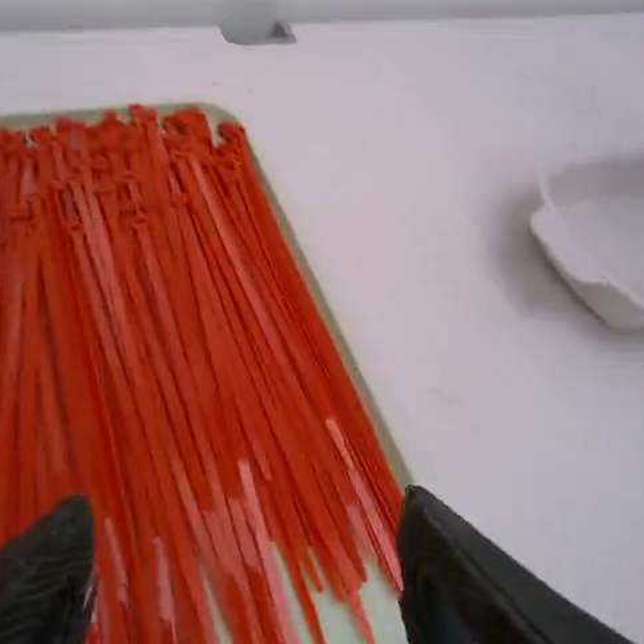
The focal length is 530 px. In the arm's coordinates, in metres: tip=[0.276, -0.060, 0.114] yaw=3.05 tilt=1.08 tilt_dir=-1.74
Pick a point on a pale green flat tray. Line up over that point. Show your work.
Pale green flat tray: pixel (385, 436)
Spot straight below the gripper: (199, 618)
Gap right in the image: about 0.091 m
Gap up in the image: about 0.082 m
Image right, in the arm's axes = (cos(yaw), sin(yaw)) = (cos(3.05), sin(3.05)) = (-0.996, 0.091)
Image up, in the arm's axes = (-sin(yaw), cos(yaw)) = (-0.091, -0.996)
Move = gap right * image right + gap up * image up = 0.091 * (-0.996, 0.091) + 0.082 * (-0.091, -0.996) = (-0.098, -0.073) m
New position = tip + move = (0.276, -0.060) + (-0.098, -0.073) = (0.178, -0.133) m
Length of the move = sqrt((-0.098)^2 + (-0.073)^2) = 0.122 m
Lined up already (within 0.02 m)? 0.122 >= 0.02, so no
